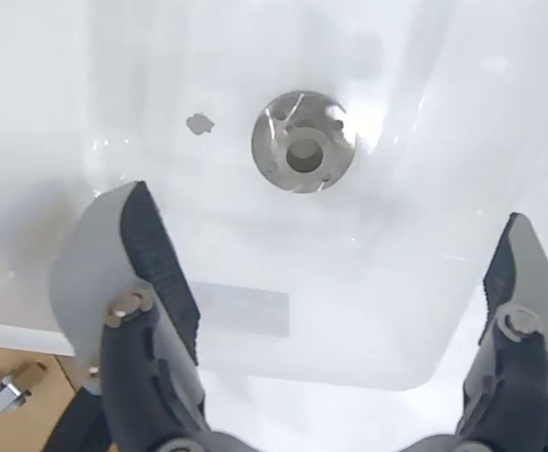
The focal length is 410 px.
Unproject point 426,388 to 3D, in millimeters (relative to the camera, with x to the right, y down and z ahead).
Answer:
(123, 131, 321)

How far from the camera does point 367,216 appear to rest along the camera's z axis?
0.243 meters

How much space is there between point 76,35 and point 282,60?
9.8 cm

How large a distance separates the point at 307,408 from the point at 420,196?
0.202 m

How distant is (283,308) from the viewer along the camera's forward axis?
0.909 feet

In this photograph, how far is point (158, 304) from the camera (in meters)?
0.094

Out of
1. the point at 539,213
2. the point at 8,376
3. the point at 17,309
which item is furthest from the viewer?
the point at 8,376

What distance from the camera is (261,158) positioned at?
211mm

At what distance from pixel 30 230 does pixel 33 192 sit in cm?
1.8

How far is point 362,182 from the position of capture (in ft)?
0.762

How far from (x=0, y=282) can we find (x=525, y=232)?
0.621 feet

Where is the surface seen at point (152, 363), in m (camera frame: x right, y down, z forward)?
(-0.024, 0.027, 0.082)

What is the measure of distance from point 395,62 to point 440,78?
2.6 cm

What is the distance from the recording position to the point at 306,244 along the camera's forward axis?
253mm

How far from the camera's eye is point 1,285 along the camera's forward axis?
0.541 feet

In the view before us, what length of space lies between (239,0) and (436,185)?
0.481 feet

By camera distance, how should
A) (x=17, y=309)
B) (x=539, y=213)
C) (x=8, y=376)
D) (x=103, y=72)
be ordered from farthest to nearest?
1. (x=8, y=376)
2. (x=539, y=213)
3. (x=103, y=72)
4. (x=17, y=309)

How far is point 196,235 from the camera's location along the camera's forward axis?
24.7 centimetres

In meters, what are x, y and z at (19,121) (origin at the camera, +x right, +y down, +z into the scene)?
(-0.108, -0.045, 0.174)

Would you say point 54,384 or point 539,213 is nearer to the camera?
point 539,213

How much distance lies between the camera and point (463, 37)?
191mm

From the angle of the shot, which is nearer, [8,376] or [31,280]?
[31,280]

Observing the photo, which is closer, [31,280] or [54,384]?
[31,280]
